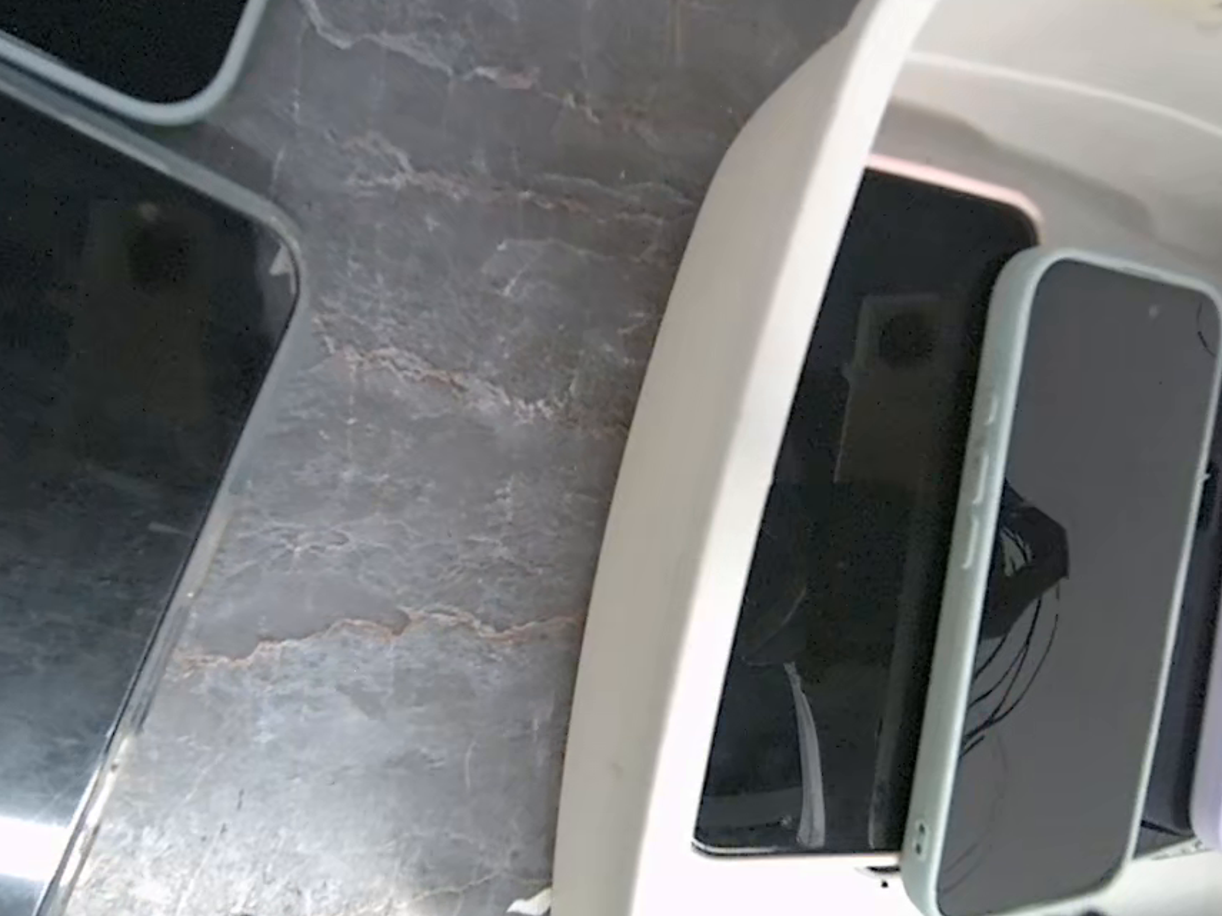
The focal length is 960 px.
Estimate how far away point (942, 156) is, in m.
0.246
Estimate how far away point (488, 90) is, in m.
0.195
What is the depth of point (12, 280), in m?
0.154
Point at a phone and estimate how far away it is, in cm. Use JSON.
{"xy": [1102, 342], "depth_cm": 21.6}
